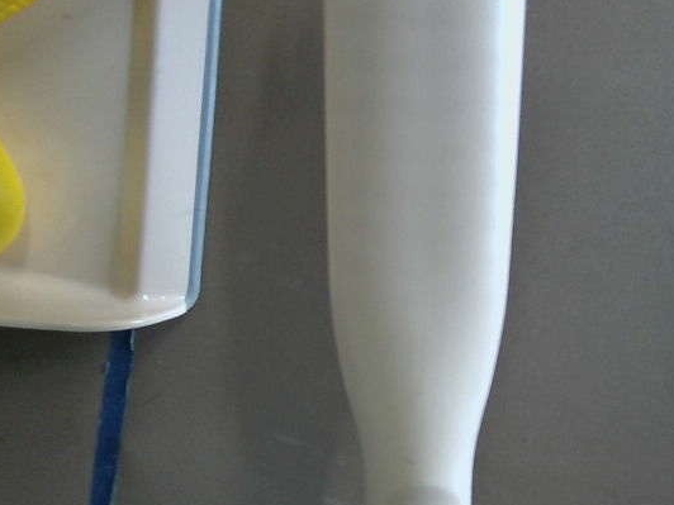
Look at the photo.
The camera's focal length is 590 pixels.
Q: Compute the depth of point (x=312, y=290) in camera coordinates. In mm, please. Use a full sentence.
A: From where the picture was taken, point (x=312, y=290) is about 233 millimetres away.
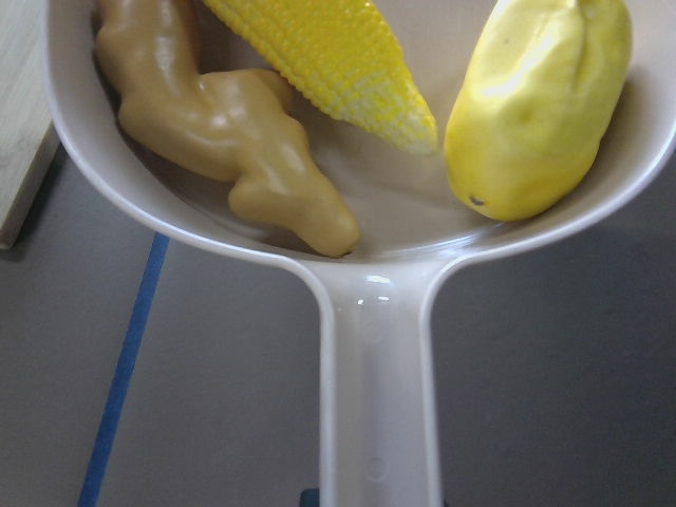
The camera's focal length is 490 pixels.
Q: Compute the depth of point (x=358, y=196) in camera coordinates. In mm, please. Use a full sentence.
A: From where the picture was taken, point (x=358, y=196) is about 197 millimetres away.
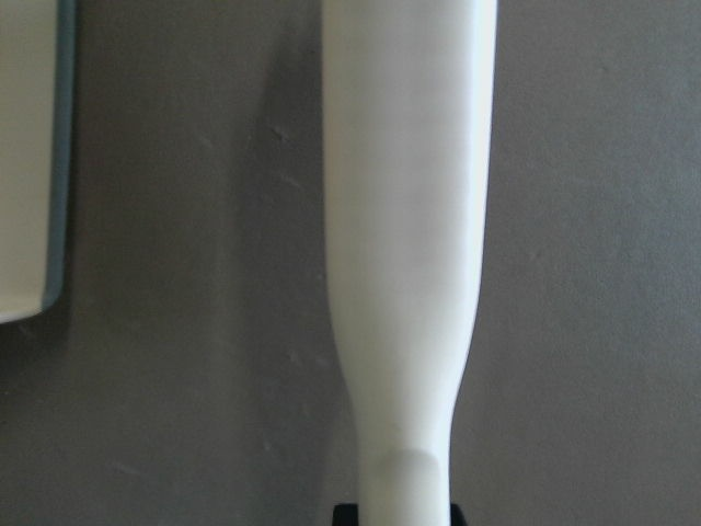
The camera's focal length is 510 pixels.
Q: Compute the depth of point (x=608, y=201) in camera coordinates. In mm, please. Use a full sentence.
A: From where the picture was taken, point (x=608, y=201) is about 215 millimetres away.
